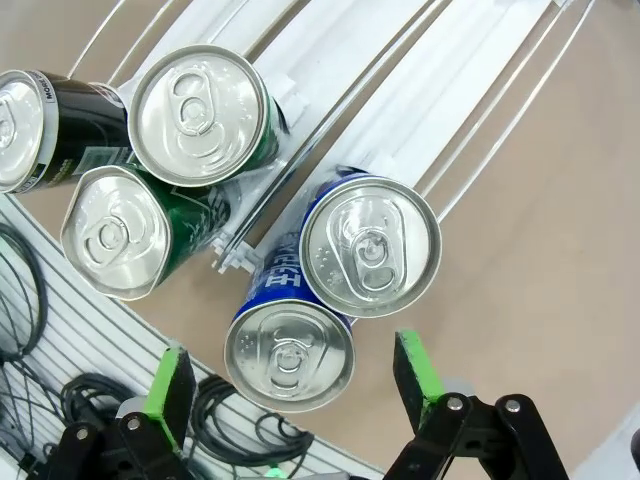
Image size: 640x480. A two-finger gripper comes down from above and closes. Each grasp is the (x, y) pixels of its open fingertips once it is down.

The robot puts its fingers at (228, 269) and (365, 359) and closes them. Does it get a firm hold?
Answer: Yes

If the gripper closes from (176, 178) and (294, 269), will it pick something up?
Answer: No

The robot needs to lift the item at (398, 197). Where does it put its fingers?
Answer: [[263, 240], [381, 321]]

